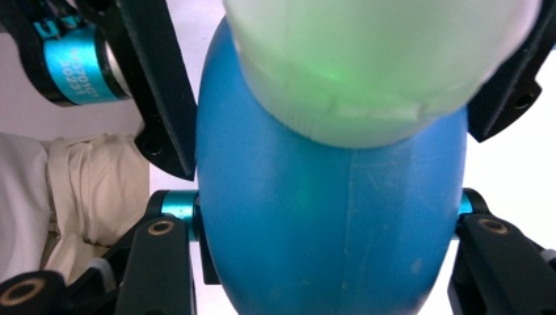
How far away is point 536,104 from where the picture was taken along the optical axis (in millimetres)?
310

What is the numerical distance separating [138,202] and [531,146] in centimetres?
48.4

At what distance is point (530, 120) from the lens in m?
0.30

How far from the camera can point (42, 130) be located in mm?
839

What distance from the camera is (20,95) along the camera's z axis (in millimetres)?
876

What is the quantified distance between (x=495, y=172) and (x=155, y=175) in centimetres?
33.6

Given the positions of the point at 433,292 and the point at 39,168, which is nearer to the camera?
the point at 433,292

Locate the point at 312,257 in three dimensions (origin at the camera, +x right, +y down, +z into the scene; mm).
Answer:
(7, 19, 54)

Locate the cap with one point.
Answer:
(380, 59)

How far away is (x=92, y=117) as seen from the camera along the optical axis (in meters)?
0.85

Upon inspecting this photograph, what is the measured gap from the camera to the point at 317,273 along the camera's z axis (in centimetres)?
5.4

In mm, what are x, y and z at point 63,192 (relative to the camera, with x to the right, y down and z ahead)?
(-280, 46, 370)

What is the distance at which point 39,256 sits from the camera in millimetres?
334

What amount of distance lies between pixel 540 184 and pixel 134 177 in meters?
0.48

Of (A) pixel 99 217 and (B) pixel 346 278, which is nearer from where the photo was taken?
(B) pixel 346 278

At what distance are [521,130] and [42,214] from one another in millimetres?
555

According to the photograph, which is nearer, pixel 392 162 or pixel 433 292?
pixel 392 162

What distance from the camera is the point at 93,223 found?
15.96 inches
